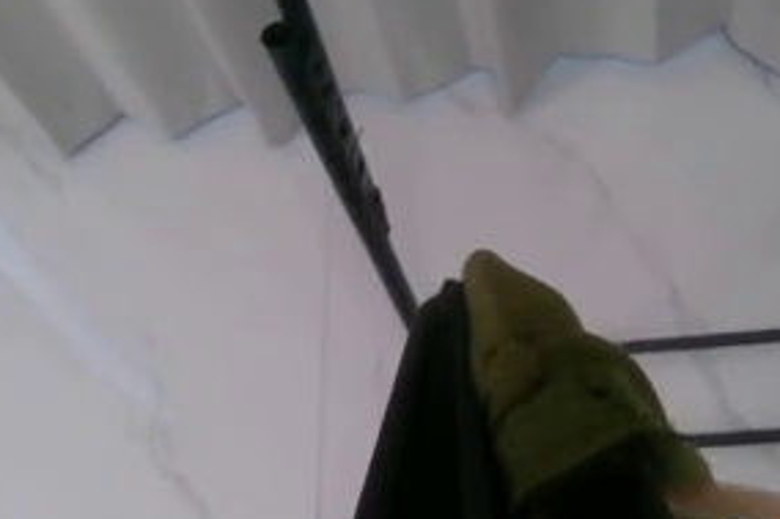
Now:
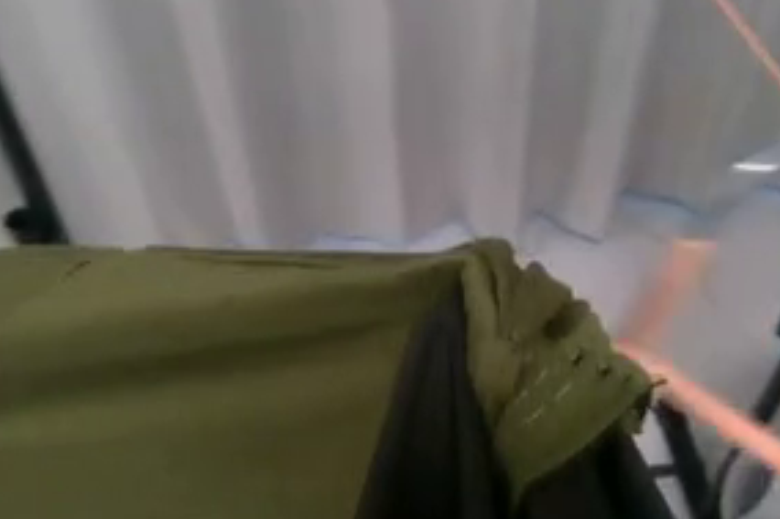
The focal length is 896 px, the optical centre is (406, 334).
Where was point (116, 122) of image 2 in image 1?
out of view
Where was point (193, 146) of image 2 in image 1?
out of view
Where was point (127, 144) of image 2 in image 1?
out of view
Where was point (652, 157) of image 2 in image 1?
out of view
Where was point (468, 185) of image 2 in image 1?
out of view
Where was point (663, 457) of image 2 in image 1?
out of view
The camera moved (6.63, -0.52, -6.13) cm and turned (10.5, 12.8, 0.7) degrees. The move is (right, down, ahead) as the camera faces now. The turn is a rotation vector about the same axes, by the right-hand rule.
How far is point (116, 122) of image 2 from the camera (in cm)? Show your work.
Match in image 1: out of view, so can't triangulate
Depth by eye ≈ 132.9 cm
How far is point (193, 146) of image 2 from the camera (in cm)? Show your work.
Match in image 1: out of view, so can't triangulate
Depth by eye ≈ 141.7 cm
